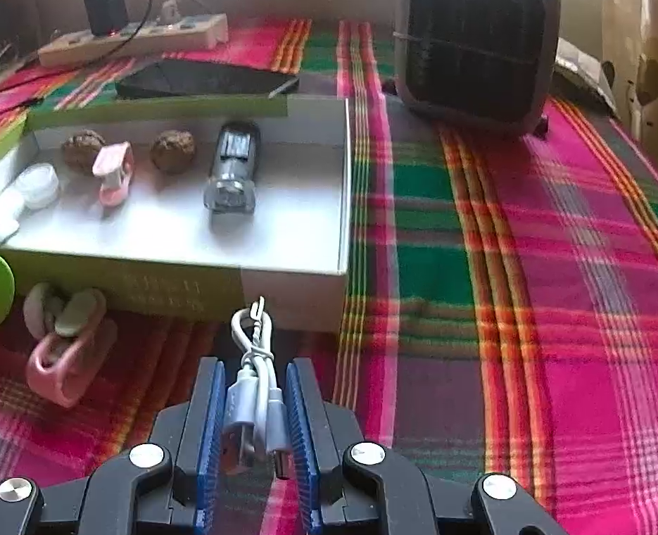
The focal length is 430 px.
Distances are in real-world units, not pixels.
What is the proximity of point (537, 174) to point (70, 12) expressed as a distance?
0.70 meters

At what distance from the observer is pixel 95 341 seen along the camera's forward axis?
15.5 centimetres

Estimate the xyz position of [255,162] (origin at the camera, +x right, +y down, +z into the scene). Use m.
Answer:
(-0.040, -0.059, 0.237)

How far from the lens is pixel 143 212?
0.22 meters

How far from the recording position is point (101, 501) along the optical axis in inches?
2.32

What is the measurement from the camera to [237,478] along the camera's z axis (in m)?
0.13

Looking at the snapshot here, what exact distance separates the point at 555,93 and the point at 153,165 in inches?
15.70

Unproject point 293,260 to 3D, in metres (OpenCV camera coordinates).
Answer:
(-0.016, -0.003, 0.202)

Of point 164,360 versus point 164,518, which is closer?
point 164,518

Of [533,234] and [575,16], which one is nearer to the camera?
[533,234]

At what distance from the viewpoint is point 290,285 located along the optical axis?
15.5 cm

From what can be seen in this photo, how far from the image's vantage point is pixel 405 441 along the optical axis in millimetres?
147

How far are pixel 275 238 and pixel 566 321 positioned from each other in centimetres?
15.0

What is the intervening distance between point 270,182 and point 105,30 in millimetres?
393

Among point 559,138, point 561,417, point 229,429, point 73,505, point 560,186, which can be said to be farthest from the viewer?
point 559,138

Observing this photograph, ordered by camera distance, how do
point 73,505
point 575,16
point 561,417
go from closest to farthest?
point 73,505 < point 561,417 < point 575,16

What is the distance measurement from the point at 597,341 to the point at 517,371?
0.05 metres

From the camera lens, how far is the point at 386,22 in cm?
52.7

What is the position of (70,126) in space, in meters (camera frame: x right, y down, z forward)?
(-0.184, -0.104, 0.262)

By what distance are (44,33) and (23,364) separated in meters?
0.68

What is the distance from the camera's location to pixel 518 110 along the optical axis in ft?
0.89

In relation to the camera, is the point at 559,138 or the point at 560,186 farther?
the point at 559,138

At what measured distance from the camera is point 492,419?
153 millimetres
